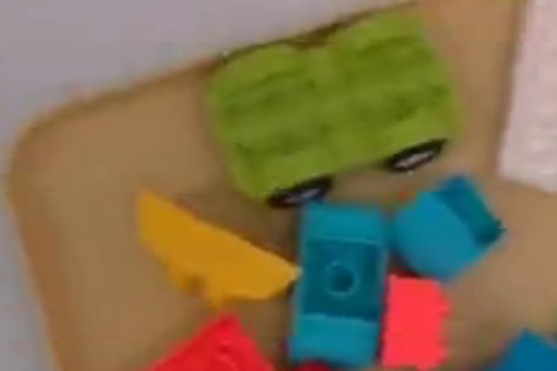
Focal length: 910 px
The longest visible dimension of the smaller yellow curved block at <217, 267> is 5.5 centimetres.
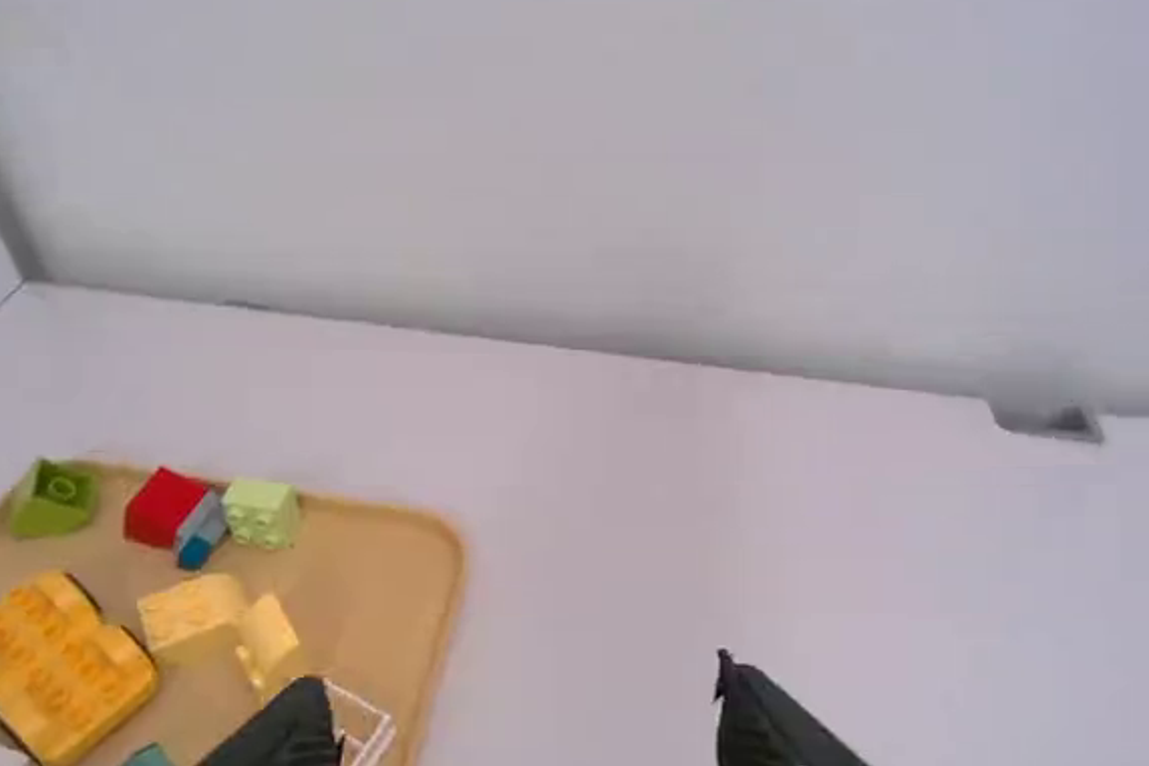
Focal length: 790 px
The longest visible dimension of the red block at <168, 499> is 4.1 centimetres.
